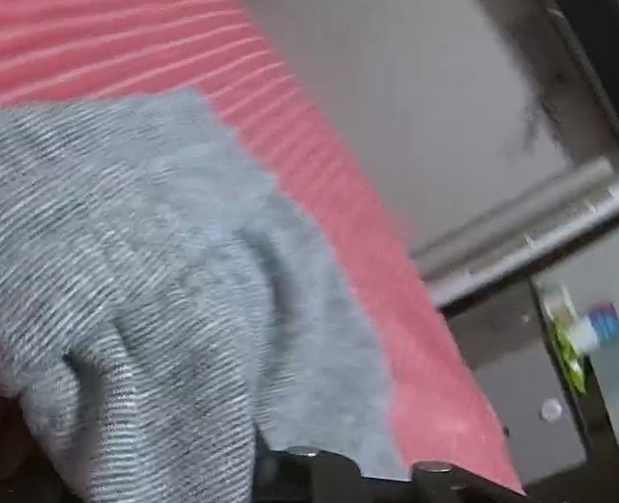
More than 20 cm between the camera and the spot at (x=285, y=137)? yes
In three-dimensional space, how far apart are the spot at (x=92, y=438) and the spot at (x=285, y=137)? 33 cm
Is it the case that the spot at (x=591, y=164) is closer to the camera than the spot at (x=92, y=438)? no
